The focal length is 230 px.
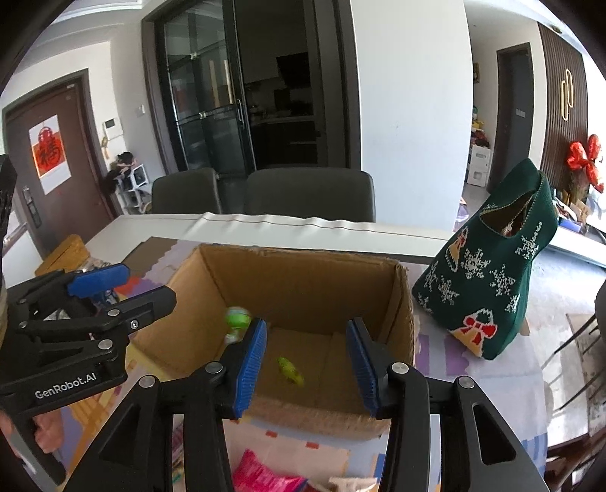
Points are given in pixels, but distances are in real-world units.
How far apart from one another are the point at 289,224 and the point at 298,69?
324.5 centimetres

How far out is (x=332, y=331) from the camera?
0.30 m

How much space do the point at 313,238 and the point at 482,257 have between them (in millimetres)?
374

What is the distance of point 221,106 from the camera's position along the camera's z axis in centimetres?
127.0

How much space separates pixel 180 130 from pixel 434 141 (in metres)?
1.78

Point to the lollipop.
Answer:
(237, 320)

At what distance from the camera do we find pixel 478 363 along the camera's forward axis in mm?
243

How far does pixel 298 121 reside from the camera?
2.81 meters

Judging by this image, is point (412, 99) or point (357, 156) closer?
point (412, 99)

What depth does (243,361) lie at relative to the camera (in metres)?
0.08

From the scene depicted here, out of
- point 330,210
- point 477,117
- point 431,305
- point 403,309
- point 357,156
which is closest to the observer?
point 403,309

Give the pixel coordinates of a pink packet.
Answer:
(261, 477)

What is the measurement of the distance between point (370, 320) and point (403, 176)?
3.654 ft

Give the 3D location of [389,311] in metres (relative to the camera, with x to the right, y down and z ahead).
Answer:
(0.091, 0.056, 0.242)

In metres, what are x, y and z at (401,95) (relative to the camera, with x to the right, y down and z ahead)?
(0.463, -0.806, 0.862)

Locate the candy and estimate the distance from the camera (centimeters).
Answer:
(290, 371), 26.6 centimeters

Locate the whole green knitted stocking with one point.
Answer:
[492, 280]

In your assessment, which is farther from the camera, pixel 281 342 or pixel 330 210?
pixel 330 210

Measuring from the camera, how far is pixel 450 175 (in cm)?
103.6

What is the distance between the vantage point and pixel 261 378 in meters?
0.28

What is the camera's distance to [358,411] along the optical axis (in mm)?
229
